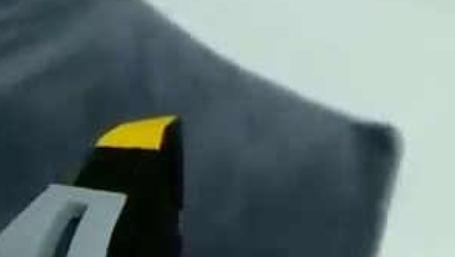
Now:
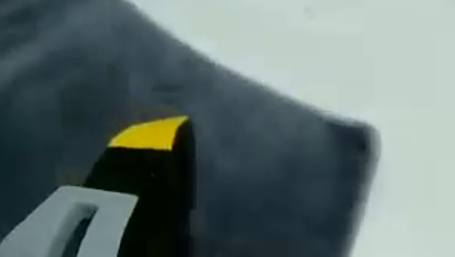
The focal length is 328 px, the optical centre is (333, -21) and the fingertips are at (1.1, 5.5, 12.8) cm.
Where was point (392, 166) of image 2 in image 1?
[415, 167]
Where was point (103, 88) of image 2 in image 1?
[124, 88]
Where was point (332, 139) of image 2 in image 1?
[357, 139]
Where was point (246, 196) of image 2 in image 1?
[275, 193]
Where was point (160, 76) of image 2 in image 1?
[184, 78]
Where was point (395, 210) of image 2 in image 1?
[417, 211]
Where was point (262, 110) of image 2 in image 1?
[286, 111]
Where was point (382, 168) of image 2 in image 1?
[405, 168]
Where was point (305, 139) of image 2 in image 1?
[330, 139]
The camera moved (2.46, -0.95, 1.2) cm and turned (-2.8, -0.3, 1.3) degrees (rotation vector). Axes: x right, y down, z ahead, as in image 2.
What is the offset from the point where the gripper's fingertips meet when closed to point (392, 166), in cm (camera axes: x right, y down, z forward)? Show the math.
Match in image 1: (415, 167)
Lens distortion: too large to triangulate
Depth by eye ≈ 25.3 cm
Right of the camera ≈ 5.2 cm
Down from the camera ≈ 16.6 cm
Offset = (right, down, depth) - fingertips = (5.2, 16.6, 25.3) - (1.1, 5.5, 12.8) = (4.1, 11.1, 12.5) cm
Would closing now pinch that exact spot? no
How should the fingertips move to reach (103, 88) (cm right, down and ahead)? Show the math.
Match in image 1: (124, 88)
Lens distortion: too large to triangulate
Depth by eye ≈ 22.4 cm
Right of the camera ≈ -20.2 cm
Down from the camera ≈ 9.6 cm
Offset = (right, down, depth) - fingertips = (-20.2, 9.6, 22.4) - (1.1, 5.5, 12.8) = (-21.3, 4.1, 9.6) cm
Would closing now pinch that exact spot? no
